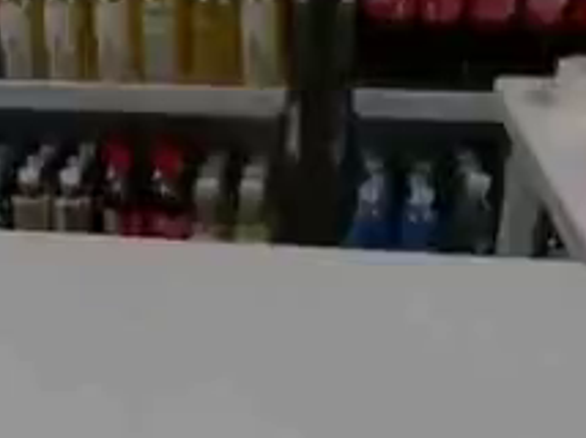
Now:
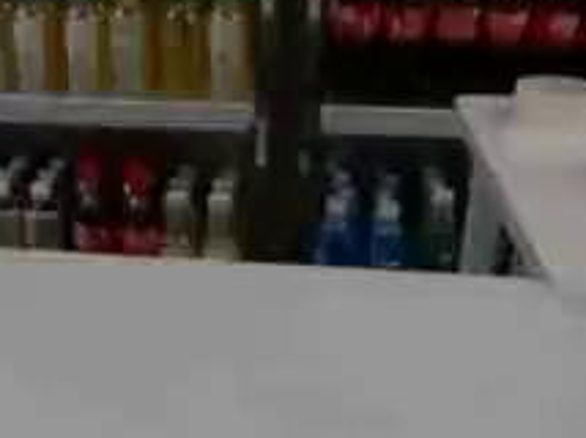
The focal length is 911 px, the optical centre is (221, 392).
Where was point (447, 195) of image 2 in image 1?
[482, 180]
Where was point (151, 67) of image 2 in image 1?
[182, 52]
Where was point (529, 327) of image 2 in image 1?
[577, 311]
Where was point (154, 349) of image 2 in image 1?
[188, 333]
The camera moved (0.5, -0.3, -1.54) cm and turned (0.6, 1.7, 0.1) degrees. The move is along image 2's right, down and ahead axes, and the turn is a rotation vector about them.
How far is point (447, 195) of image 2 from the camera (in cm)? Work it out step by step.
Same point in image 1: (482, 180)
Lens distortion: small
Corrected for the turn = (482, 180) rotated by (-0.6, -1.7, -0.1) degrees = (452, 191)
Disparity in x = 452 - 447 = 5 px, too small to triangulate
Depth: about 138.4 cm
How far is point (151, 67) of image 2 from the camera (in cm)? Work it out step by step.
Same point in image 1: (182, 52)
Lens distortion: small
Corrected for the turn = (182, 52) rotated by (-0.6, -1.7, -0.1) degrees = (154, 62)
Disparity in y = 62 - 67 = -5 px, too small to triangulate
Depth: about 134.1 cm
